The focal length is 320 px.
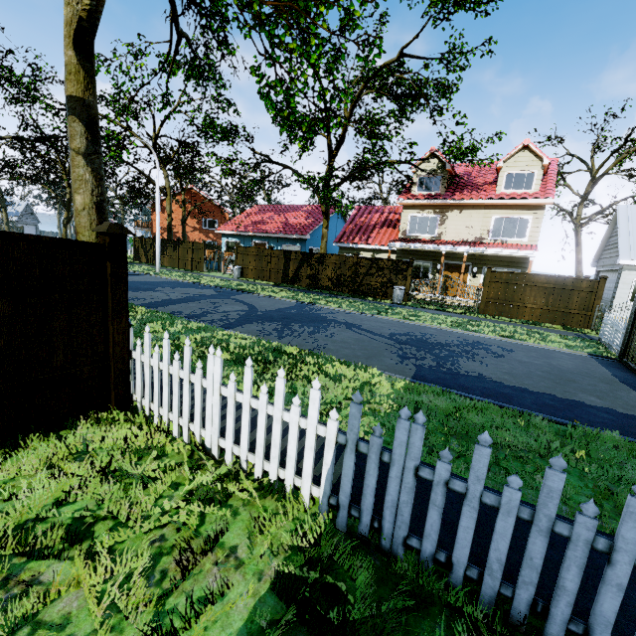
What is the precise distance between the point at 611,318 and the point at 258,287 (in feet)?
54.2

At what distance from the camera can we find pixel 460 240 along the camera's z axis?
782 inches

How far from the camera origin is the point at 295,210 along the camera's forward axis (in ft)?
102

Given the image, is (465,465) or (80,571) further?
(465,465)

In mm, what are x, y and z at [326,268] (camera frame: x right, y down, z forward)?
(548, -3190, 20625)

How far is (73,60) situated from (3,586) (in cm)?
1200

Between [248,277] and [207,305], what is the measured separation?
1161 cm

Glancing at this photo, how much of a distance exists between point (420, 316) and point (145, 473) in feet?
43.1

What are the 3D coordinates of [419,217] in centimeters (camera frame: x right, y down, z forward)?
(676, -670, 2111)

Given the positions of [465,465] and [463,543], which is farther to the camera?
[465,465]

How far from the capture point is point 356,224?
2566cm

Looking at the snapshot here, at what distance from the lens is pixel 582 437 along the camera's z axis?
14.8 ft

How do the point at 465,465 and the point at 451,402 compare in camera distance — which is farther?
the point at 451,402

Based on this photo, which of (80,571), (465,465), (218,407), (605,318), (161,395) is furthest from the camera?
(605,318)

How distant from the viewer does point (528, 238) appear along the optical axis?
18172mm

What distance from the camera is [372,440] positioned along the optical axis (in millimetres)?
2416

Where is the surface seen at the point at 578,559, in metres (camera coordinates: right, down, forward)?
(1.50, 1.39, 1.83)

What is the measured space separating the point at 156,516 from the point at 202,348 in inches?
181

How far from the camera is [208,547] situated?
236 cm

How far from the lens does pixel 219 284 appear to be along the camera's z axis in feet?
65.1

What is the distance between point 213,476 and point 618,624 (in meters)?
3.23

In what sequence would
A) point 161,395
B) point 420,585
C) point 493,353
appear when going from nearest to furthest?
point 420,585 < point 161,395 < point 493,353

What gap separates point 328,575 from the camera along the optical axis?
2252mm
